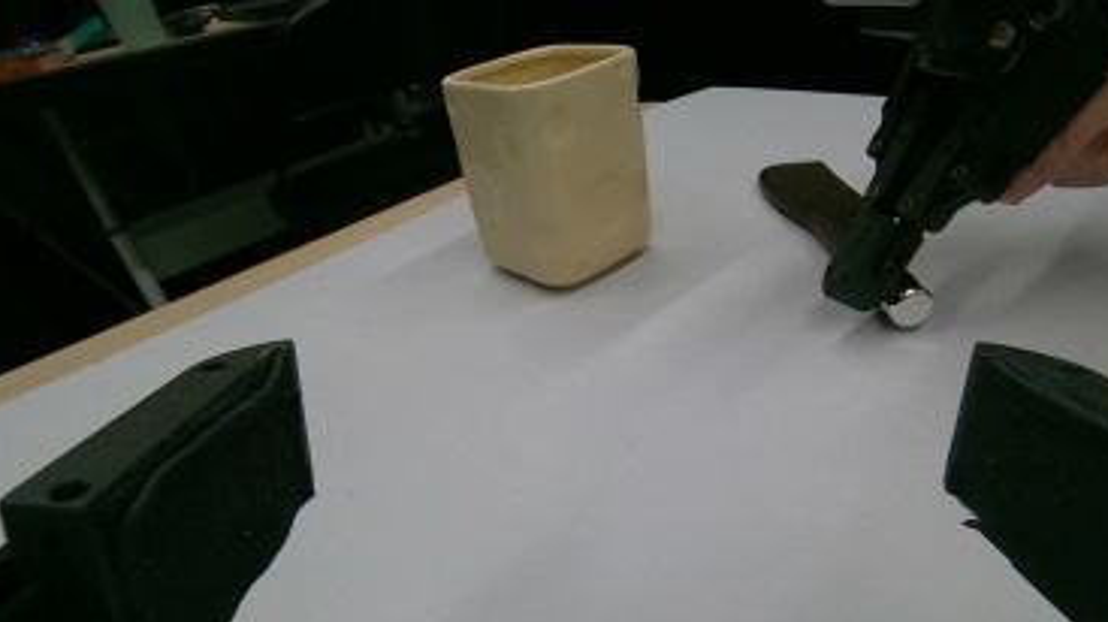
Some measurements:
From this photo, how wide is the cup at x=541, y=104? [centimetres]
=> 9.7 centimetres
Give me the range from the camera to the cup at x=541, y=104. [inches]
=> 11.9 inches
